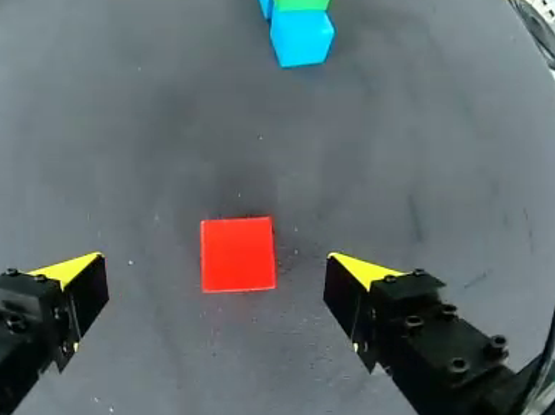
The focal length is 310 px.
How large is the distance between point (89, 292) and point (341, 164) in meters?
0.137

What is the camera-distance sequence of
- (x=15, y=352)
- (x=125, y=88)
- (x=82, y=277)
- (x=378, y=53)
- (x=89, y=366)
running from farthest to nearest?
(x=378, y=53) → (x=125, y=88) → (x=89, y=366) → (x=82, y=277) → (x=15, y=352)

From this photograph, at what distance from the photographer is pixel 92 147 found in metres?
0.149

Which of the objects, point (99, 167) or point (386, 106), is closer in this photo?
point (99, 167)

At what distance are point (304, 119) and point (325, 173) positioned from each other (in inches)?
1.30

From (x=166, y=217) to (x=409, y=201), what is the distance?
13.6 cm

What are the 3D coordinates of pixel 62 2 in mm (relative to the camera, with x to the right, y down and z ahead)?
(-177, -168, 163)

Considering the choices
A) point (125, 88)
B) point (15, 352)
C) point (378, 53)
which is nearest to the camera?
point (15, 352)

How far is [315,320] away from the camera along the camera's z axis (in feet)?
0.496

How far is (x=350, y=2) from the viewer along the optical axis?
0.630 ft

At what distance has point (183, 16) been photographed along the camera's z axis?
0.564 ft

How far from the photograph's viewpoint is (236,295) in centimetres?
14.8

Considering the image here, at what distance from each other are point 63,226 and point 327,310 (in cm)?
15.0

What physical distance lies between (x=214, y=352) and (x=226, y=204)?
7.9 cm

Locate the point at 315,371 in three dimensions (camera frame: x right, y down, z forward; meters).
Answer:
(0.024, 0.089, 0.147)

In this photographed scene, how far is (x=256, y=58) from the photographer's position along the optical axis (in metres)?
0.172

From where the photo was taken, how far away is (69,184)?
0.144 meters

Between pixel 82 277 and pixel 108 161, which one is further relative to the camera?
pixel 108 161

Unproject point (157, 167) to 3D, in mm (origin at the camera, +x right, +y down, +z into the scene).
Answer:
(-64, -21, 153)

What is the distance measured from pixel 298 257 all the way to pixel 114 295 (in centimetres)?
9.8

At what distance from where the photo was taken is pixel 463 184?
0.176 metres

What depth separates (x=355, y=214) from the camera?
0.535ft

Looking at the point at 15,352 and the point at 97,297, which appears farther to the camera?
the point at 97,297
